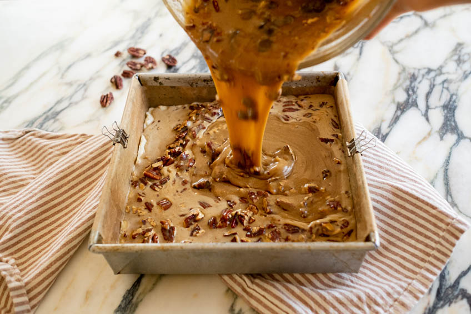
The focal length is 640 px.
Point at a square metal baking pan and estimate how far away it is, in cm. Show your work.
Location: (224, 252)
Edge pixels: (106, 180), (372, 214)
Apparent size = √((372 - 106)² + (214 - 180)²) = 268 px
Actual size ≈ 22.8 cm
Distance from the camera = focal length × actual size / apparent size = 640 × 22.8 / 268 = 54.4 cm
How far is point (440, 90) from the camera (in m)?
0.74
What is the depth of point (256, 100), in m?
0.57
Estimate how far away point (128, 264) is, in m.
0.55
